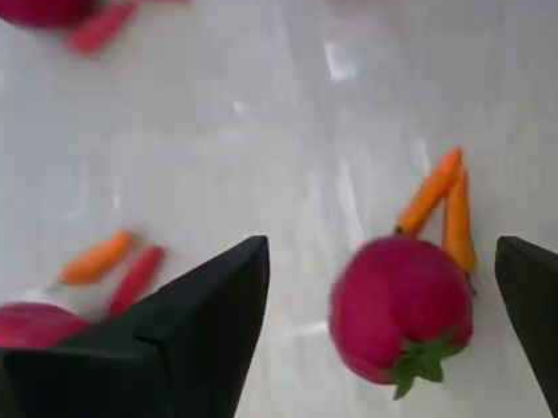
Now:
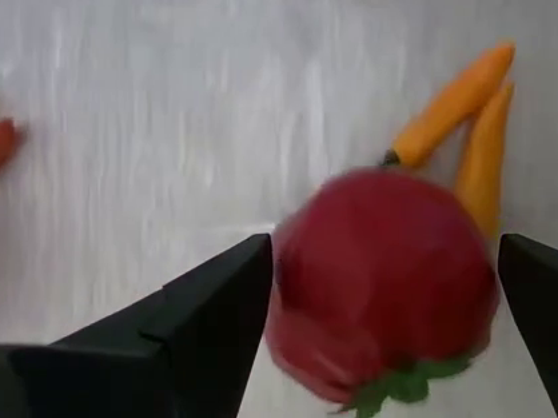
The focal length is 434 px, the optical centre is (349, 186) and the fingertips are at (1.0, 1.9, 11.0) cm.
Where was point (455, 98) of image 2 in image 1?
[431, 186]
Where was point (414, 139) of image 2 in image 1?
[411, 215]
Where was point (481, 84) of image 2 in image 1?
[446, 175]
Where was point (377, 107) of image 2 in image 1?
[383, 199]
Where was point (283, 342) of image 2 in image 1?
[342, 345]
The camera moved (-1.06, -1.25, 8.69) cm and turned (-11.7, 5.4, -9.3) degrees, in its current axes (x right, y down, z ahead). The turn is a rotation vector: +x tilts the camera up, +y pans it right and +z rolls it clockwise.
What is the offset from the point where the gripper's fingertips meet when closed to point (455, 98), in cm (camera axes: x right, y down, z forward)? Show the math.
Same point in image 1: (431, 186)
Lens distortion: small
Without the rotation = (431, 186) rotated by (11.7, -5.4, 9.3) degrees = (397, 107)
Parallax in x = 397 - 455 = -58 px
Pixels from centre = 397 - 349 = 48 px
Depth = (focal length * move right - pixels from centre * move ahead) / parallax = (434 * (-1.06) - 48 * 8.69) / (-58) = (-460.04 - 417.12) / (-58) = -877.16 / (-58) = 15.1 cm
Right of the camera = (x - centre x) * depth / focal length = (455 - 349) * 15.1 / 434 = 3.7 cm
Down from the camera = (y - centre y) * depth / focal length = (98 - 186) * 15.1 / 434 = -3.1 cm
From the fingertips = (right, down, depth) - fingertips = (3.7, -3.1, 15.1) - (1.0, 1.9, 11.0) = (2.7, -5.0, 4.1) cm
Between the fingers? no
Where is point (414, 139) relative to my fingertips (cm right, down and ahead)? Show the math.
Same point in image 1: (411, 215)
Lens distortion: small
Without the rotation = (411, 215) rotated by (11.7, -5.4, 9.3) degrees = (372, 133)
Parallax in x = 372 - 414 = -42 px
Pixels from centre = 372 - 349 = 23 px
Depth = (focal length * move right - pixels from centre * move ahead) / parallax = (434 * (-1.06) - 23 * 8.69) / (-42) = (-460.04 - 199.87) / (-42) = -659.91 / (-42) = 15.7 cm
Right of the camera = (x - centre x) * depth / focal length = (414 - 349) * 15.7 / 434 = 2.4 cm
Down from the camera = (y - centre y) * depth / focal length = (139 - 186) * 15.7 / 434 = -1.7 cm
From the fingertips = (right, down, depth) - fingertips = (2.4, -1.7, 15.7) - (1.0, 1.9, 11.0) = (1.4, -3.6, 4.7) cm
Between the fingers? no
